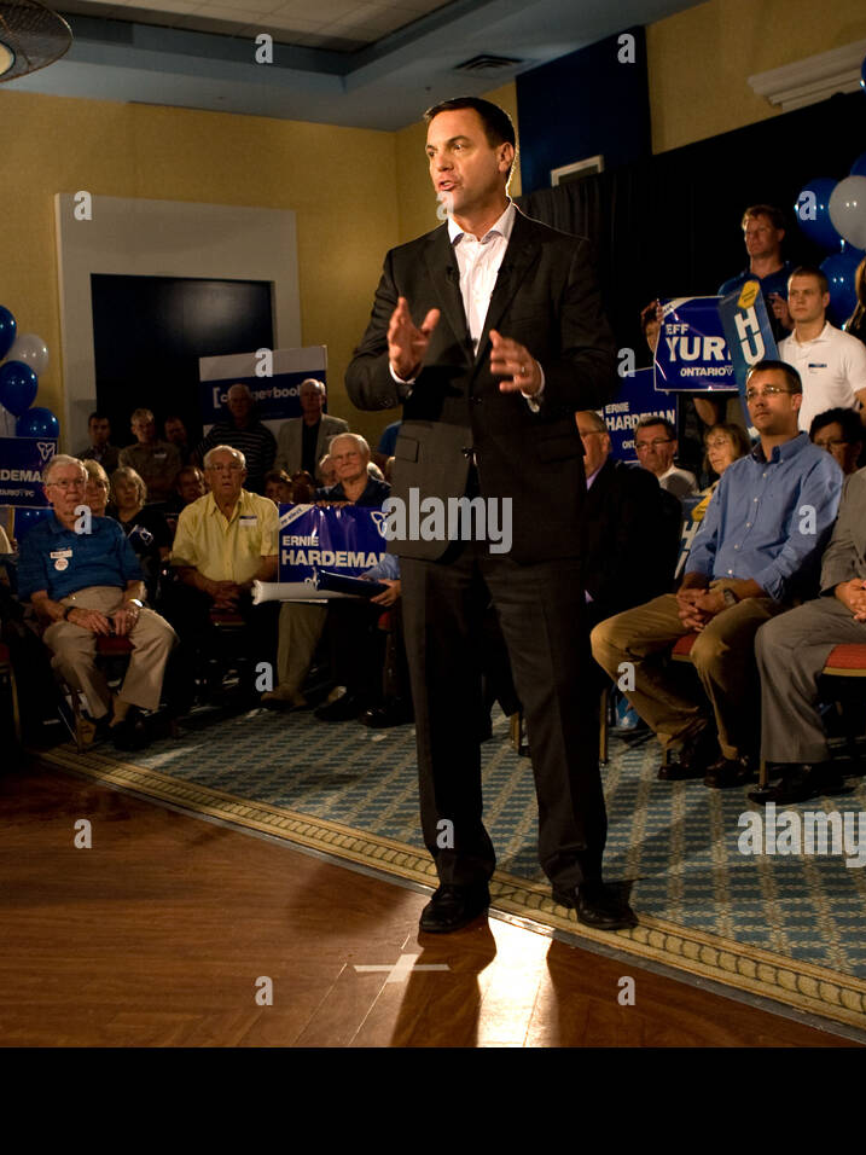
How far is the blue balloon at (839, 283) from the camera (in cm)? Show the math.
Opposite edges: (849, 251), (835, 325)
Physical size: about 38.1 cm
Apparent size = sqrt((849 - 835)^2 + (325 - 251)^2) = 75 px
Focal length: about 1320 px
Distance from the camera = focal length * physical size / apparent size = 1320 * 38.1 / 75 = 670.6 cm
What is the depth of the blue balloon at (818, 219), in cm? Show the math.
Opposite edges: (822, 178), (828, 250)
Physical size: about 37.5 cm
Apparent size = sqrt((828 - 822)^2 + (250 - 178)^2) = 72 px
Distance from the camera = focal length * physical size / apparent size = 1320 * 37.5 / 72 = 687.5 cm
